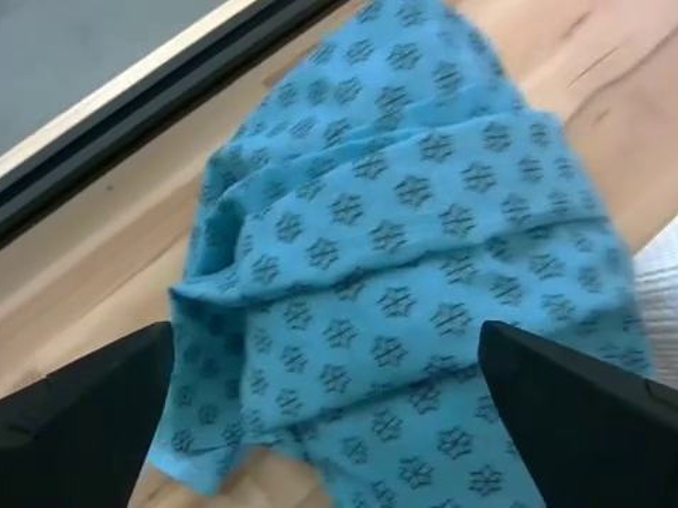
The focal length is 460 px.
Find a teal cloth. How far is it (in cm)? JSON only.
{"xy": [401, 218], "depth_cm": 13.2}
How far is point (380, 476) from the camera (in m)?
0.141
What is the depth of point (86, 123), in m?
0.222
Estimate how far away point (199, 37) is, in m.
0.228
